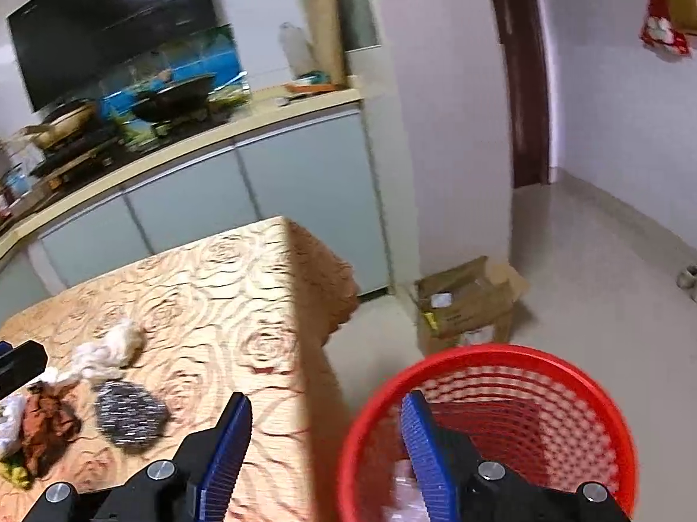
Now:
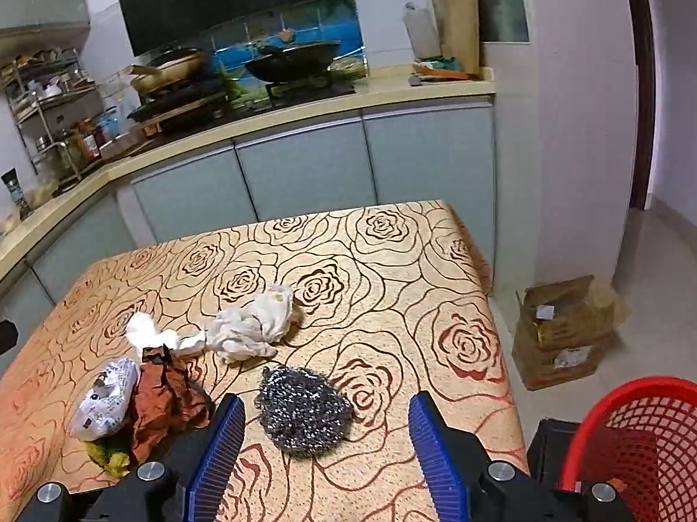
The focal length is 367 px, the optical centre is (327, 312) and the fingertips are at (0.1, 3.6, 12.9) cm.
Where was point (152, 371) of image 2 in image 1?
[32, 399]
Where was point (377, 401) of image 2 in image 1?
[188, 402]
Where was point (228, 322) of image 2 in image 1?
[84, 354]
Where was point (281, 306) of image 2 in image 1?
[123, 335]
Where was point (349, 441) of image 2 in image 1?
[164, 436]
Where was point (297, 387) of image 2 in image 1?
[117, 396]
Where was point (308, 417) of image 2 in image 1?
[128, 421]
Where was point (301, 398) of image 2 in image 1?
[119, 405]
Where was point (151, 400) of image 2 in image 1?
[32, 421]
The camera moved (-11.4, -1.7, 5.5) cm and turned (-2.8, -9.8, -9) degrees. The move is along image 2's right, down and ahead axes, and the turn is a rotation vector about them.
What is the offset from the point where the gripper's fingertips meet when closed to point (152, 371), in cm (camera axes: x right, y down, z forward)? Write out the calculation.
Same point in image 1: (32, 399)
Lens distortion: too large to triangulate
Estimated depth ≈ 25.9 cm
Right of the camera ≈ -13.6 cm
Down from the camera ≈ 4.6 cm
Offset = (right, down, depth) - fingertips = (-13.6, 4.6, 25.9) - (0.1, 3.6, 12.9) = (-13.7, 1.0, 13.0) cm
Between the fingers? no
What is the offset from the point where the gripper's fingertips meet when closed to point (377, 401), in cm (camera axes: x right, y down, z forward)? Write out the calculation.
Same point in image 1: (188, 402)
Lens distortion: too large to triangulate
Estimated depth ≈ 25.9 cm
Right of the camera ≈ 3.6 cm
Down from the camera ≈ 6.5 cm
Offset = (right, down, depth) - fingertips = (3.6, 6.5, 25.9) - (0.1, 3.6, 12.9) = (3.5, 2.9, 13.0) cm
Between the fingers? no
